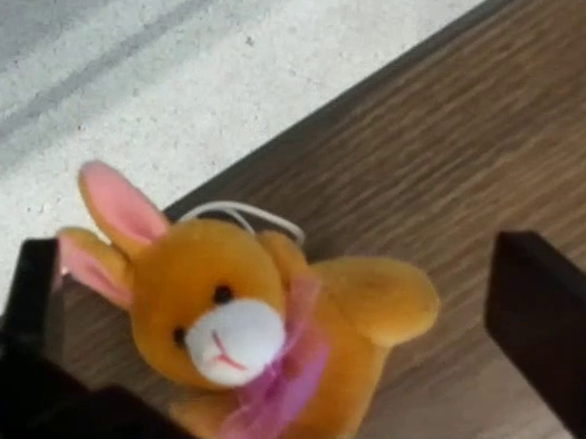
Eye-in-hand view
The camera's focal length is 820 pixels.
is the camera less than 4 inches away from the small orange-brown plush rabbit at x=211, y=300 no
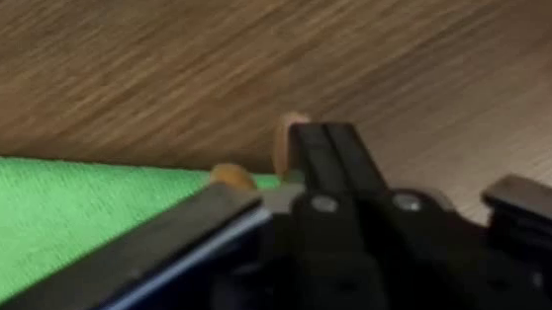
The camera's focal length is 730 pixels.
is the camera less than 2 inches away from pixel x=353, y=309 no
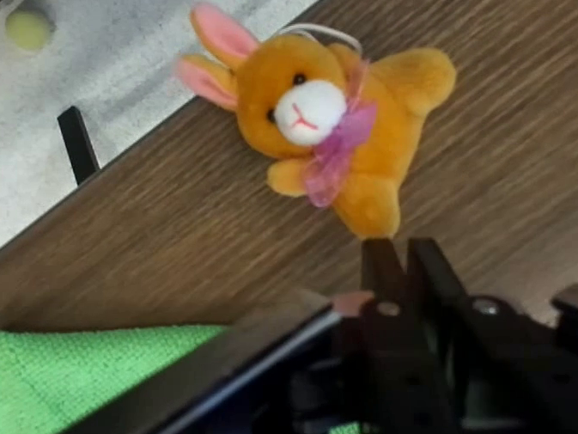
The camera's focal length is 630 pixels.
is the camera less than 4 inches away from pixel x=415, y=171 no
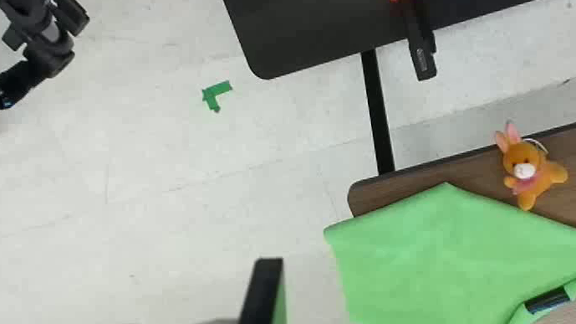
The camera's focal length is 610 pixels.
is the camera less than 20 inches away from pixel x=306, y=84 no
